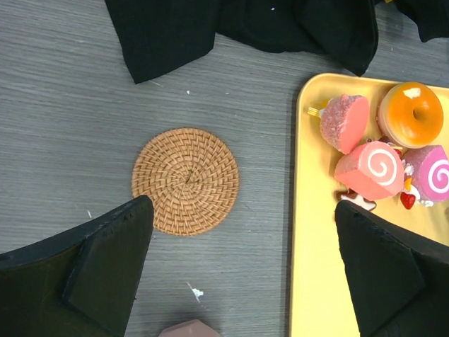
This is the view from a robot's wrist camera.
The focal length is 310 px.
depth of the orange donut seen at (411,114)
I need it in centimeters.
Estimated at 30.8 centimeters.

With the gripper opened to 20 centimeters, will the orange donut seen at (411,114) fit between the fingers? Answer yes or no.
Yes.

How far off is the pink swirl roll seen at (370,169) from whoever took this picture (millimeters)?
Its depth is about 284 millimeters.

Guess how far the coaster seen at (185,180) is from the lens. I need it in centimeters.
27.7 centimeters from the camera.

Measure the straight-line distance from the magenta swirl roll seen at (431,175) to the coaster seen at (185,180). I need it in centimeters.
Somewhere around 24.7 centimeters.

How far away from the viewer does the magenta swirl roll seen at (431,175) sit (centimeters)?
The magenta swirl roll seen at (431,175) sits about 31.1 centimeters away.

